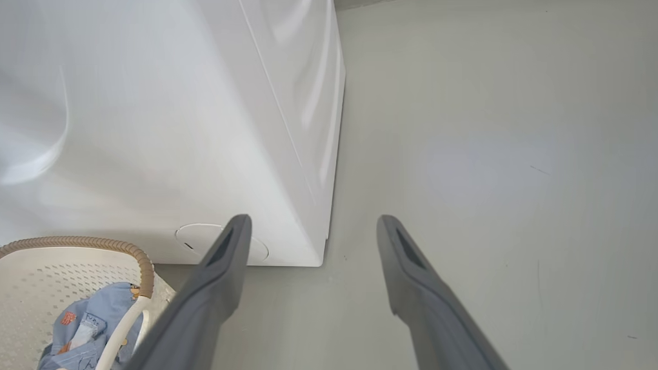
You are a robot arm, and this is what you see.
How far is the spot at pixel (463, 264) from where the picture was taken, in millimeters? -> Around 382 mm.
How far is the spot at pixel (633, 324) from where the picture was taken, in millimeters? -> Around 317 mm.
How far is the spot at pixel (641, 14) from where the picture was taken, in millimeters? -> Around 571 mm.
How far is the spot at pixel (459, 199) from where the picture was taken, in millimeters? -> Around 431 mm.
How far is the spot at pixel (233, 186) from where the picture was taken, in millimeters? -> Around 262 mm.
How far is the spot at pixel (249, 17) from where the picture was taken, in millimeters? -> Around 201 mm.
